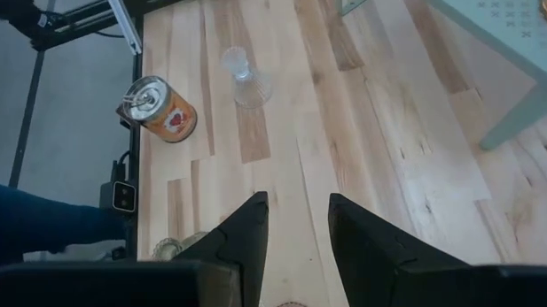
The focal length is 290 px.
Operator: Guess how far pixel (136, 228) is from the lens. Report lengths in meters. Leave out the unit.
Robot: 0.45
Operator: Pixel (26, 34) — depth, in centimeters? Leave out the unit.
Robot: 64
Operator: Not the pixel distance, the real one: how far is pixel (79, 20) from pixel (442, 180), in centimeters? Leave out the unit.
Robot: 81
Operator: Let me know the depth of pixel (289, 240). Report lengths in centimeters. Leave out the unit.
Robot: 39
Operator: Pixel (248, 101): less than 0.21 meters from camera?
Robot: no
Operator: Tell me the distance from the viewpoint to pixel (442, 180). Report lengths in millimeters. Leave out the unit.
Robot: 367
